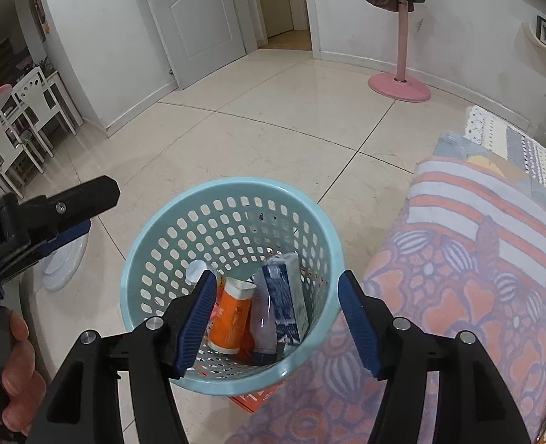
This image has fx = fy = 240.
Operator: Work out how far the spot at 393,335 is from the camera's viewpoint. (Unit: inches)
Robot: Close to 2.7 inches.
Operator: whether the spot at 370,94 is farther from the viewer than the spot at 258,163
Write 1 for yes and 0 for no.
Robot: 1
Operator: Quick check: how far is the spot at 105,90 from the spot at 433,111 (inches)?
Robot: They're about 79.0 inches apart.
